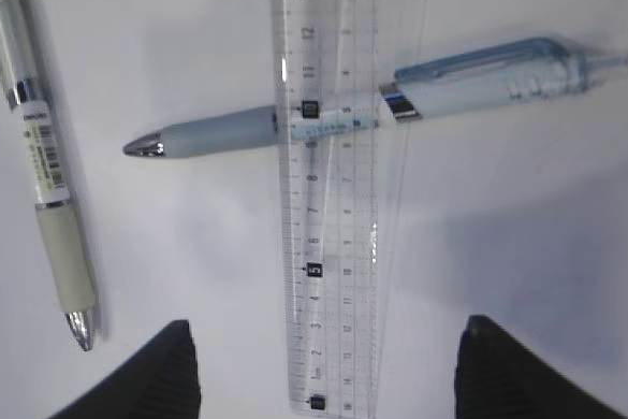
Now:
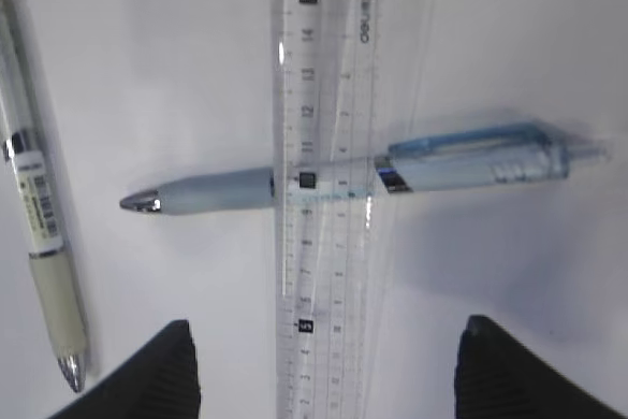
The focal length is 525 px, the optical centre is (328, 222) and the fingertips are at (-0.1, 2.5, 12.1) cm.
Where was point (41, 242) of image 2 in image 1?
[46, 192]
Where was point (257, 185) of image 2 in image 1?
[259, 122]
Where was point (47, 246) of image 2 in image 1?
[53, 197]
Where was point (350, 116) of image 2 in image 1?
[352, 35]
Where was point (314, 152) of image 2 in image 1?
[315, 78]
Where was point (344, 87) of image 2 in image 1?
[344, 4]
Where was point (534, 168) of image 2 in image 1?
[550, 82]
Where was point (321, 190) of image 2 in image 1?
[325, 120]
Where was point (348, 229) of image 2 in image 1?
[355, 161]
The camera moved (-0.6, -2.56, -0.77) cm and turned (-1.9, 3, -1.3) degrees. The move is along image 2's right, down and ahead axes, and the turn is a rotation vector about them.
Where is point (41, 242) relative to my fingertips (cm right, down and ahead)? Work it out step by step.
Same point in image 1: (46, 192)
Lens distortion: small
Without the rotation = (46, 192) rotated by (1.9, -3, 1.3) degrees = (10, 166)
Parallax in y = 166 - 242 = -76 px
Pixels from centre = 166 - 222 = -56 px
Depth = (focal length × move down - pixels from centre × move ahead) / parallax = (525 × (-2.56) - (-56) × (-0.77)) / (-76) = (-1344 - 43.12) / (-76) = -1387.12 / (-76) = 18.3 cm
Right of the camera ≈ -9.9 cm
Down from the camera ≈ 0.7 cm
Offset = (right, down, depth) - fingertips = (-9.9, 0.7, 18.3) - (-0.1, 2.5, 12.1) = (-9.8, -1.8, 6.2) cm
Is that point where the fingertips would close? no
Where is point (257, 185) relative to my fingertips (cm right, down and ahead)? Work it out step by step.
Same point in image 1: (259, 122)
Lens distortion: small
Without the rotation = (259, 122) rotated by (1.9, -3, 1.3) degrees = (233, 101)
Parallax in y = 101 - 185 = -84 px
Pixels from centre = 101 - 222 = -121 px
Depth = (focal length × move down - pixels from centre × move ahead) / parallax = (525 × (-2.56) - (-121) × (-0.77)) / (-84) = (-1344 - 93.17) / (-84) = -1437.17 / (-84) = 17.1 cm
Right of the camera = (x - centre x) × depth / focal length = (257 - 328) × 17.1 / 525 = -2.3 cm
Down from the camera = (y - centre y) × depth / focal length = (185 - 222) × 17.1 / 525 = -1.2 cm
Offset = (right, down, depth) - fingertips = (-2.3, -1.2, 17.1) - (-0.1, 2.5, 12.1) = (-2.2, -3.7, 5.0) cm
Is that point where the fingertips would close? no
